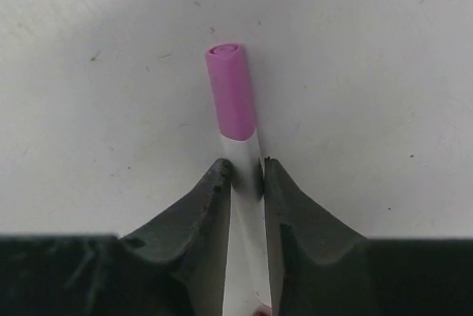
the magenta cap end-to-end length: 3.4 cm
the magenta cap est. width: 1.3 cm
